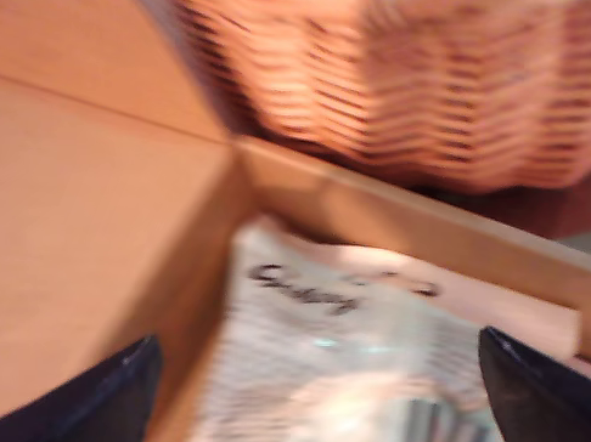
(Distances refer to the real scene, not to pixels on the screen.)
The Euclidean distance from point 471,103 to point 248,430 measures 118 mm.
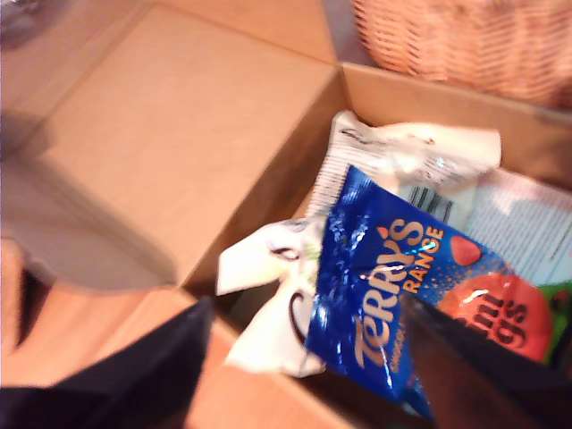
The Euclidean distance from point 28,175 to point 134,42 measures 146 mm.
